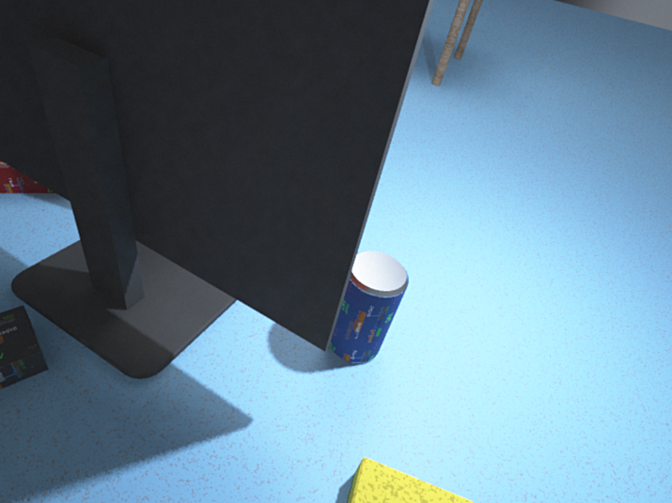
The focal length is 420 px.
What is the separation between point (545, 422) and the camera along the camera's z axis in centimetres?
48.0

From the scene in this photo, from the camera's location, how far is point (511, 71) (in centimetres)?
160.3

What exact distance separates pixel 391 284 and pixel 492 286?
11.22 inches

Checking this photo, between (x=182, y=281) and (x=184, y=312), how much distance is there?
0.048 metres

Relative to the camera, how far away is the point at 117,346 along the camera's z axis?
0.432m

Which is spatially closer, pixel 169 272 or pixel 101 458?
pixel 101 458

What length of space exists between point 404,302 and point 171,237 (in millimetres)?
320

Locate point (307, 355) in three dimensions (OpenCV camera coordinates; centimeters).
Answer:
(-3.3, 12.0, 48.3)

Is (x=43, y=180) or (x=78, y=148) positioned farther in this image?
(x=43, y=180)

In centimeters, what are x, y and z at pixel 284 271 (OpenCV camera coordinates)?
(-4.3, 1.7, 34.4)

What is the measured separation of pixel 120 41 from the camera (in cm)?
29.9

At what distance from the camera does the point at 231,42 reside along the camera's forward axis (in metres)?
0.256

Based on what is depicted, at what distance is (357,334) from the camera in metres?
0.451

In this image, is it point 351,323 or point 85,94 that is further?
point 351,323

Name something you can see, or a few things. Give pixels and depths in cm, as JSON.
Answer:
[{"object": "monitor", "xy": [188, 135], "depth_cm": 31.5}, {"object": "can", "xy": [368, 306], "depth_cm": 42.1}]

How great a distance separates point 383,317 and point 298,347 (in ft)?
0.381

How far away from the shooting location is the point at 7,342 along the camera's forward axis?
39.0cm

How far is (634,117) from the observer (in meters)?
1.440
